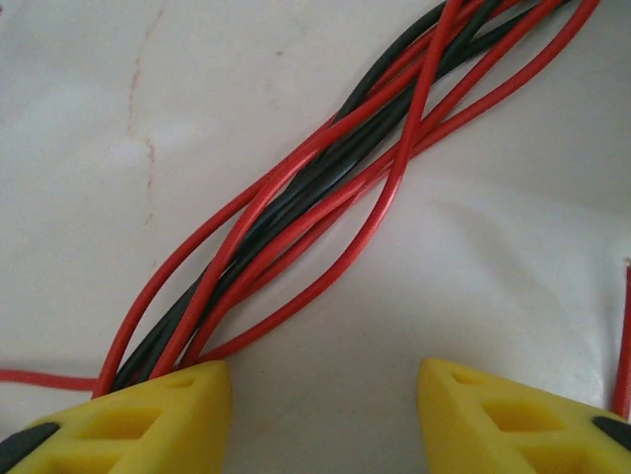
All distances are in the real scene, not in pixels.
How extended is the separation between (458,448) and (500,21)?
0.10 meters

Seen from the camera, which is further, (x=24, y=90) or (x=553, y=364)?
(x=24, y=90)

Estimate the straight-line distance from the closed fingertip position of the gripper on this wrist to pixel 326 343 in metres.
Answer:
0.009

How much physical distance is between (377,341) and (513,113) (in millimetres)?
65

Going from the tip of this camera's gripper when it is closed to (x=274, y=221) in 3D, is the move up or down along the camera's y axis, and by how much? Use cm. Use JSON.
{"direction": "up", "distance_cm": 3.9}

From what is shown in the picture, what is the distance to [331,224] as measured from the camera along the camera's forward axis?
0.10m

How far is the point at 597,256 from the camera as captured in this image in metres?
0.09

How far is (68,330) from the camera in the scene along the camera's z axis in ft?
0.34

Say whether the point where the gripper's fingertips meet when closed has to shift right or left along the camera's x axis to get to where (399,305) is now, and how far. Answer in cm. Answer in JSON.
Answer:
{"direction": "right", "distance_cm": 1.9}

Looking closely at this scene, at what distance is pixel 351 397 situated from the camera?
9.5 cm

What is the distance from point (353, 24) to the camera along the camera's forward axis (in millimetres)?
101

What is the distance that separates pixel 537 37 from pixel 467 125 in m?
0.03

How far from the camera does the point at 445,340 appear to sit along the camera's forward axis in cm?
9.3

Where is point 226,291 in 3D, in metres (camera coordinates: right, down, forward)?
(-0.022, 0.014, 0.096)

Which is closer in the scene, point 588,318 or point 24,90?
point 588,318

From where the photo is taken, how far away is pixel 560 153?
9.3cm

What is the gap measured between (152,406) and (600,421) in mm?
77

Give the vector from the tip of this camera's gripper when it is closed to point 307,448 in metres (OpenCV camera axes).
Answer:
(-0.004, 0.018, 0.002)

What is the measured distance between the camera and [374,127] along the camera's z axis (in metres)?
0.10

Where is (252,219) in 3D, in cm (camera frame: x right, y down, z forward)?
(-1.5, -0.4, 9.3)

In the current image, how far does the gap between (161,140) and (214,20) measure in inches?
1.42

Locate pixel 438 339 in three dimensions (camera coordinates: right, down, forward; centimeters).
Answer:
(3.0, 2.5, 9.3)

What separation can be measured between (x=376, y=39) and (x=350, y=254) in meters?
0.06

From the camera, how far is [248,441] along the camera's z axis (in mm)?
97
